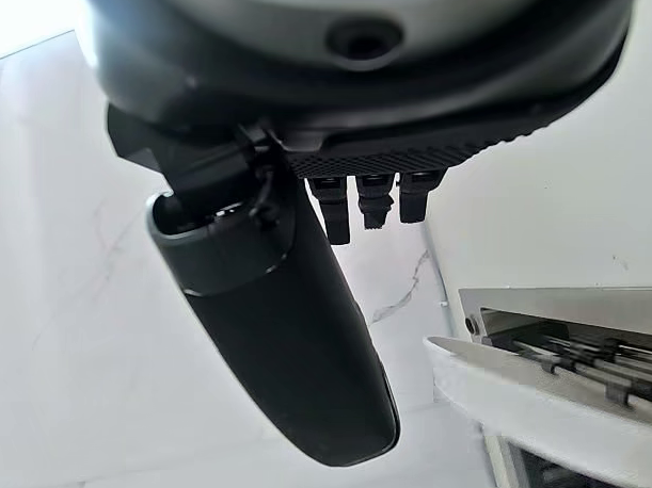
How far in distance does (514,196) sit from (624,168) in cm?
13.9

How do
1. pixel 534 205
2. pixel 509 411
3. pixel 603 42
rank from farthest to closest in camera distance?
1. pixel 534 205
2. pixel 509 411
3. pixel 603 42

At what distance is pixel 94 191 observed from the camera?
2.058 feet

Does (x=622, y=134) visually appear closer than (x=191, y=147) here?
No

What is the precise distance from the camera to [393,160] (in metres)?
0.075

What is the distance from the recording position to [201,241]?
2.52 inches

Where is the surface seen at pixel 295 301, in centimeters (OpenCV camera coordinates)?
(-0.7, 1.3, 7.0)

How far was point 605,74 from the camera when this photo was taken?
6.4cm

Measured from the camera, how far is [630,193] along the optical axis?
197 mm

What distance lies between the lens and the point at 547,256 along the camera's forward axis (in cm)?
29.6

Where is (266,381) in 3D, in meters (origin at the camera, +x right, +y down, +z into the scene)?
(-0.015, 0.034, 0.078)

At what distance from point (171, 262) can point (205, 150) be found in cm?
2.5

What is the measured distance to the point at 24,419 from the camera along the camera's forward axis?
0.585 m

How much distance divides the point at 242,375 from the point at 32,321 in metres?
0.761

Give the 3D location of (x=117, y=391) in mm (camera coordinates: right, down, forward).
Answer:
(-376, 268, 575)

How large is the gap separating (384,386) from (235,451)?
586mm

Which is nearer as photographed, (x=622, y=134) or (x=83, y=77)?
(x=622, y=134)

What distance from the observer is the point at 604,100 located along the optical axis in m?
0.204

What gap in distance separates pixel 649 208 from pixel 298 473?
592mm

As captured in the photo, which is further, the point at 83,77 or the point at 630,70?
the point at 83,77

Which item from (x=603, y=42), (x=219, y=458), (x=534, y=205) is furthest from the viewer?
(x=219, y=458)

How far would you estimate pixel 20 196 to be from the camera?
645mm

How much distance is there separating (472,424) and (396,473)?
0.151 meters
